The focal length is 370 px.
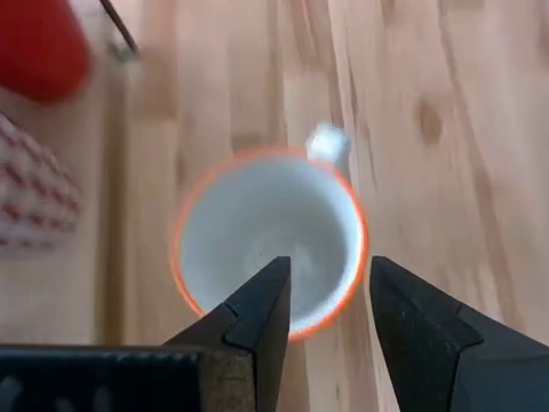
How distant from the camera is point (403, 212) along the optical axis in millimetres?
269

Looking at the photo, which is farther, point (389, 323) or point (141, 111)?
point (141, 111)

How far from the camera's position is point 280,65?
12.55 inches

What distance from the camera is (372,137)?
28.9cm

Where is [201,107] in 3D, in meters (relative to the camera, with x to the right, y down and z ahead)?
(-0.060, -0.083, 0.316)

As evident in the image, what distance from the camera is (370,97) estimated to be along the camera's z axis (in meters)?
0.299

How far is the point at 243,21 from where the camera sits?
0.337 meters

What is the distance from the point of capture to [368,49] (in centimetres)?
31.3

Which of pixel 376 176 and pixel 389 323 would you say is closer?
pixel 389 323

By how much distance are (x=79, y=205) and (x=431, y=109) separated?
269mm

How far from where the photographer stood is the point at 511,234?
254 mm

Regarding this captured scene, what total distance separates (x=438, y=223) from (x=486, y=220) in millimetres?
35

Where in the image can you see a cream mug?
(270, 239)

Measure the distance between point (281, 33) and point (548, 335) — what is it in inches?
12.30

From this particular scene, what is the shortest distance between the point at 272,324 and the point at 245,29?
32.0 cm

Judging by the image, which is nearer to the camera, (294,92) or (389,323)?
(389,323)

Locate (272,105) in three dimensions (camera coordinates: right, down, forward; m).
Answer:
(-0.001, -0.083, 0.308)

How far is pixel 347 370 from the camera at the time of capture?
24.3 cm
